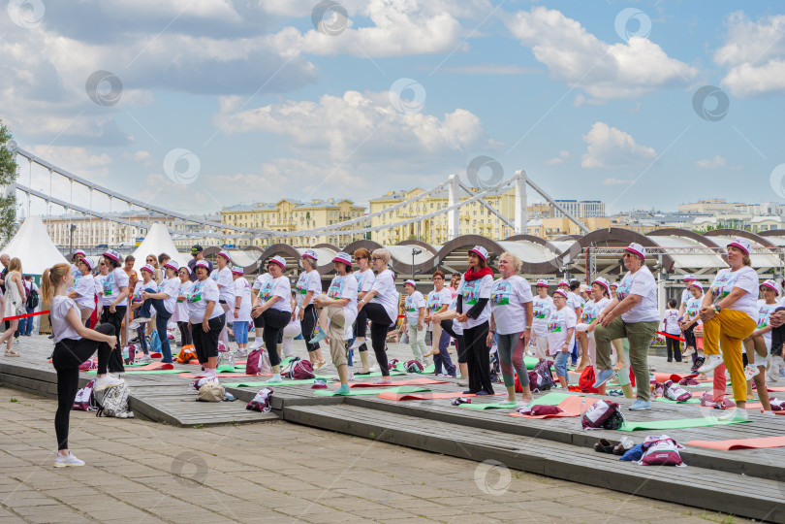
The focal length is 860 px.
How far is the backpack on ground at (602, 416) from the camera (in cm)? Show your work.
Edges: (581, 418), (623, 418)
Real size ≈ 37.8 cm
Apparent size = 623 − 581 = 42 px
Distance from the camera = focal length × real size / apparent size = 860 × 37.8 / 42 = 774.0 cm
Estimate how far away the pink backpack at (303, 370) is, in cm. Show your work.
Edges: (288, 369), (313, 369)
Real size ≈ 35.3 cm
Apparent size = 313 − 288 = 25 px
Distance from the camera = focal length × real size / apparent size = 860 × 35.3 / 25 = 1214.3 cm
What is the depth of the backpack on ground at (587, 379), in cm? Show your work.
Edges: (587, 365), (591, 392)
Real size ≈ 36.0 cm
Apparent size = √((591 − 587)² + (392 − 365)²) = 27 px
Distance from the camera = focal length × real size / apparent size = 860 × 36.0 / 27 = 1146.7 cm
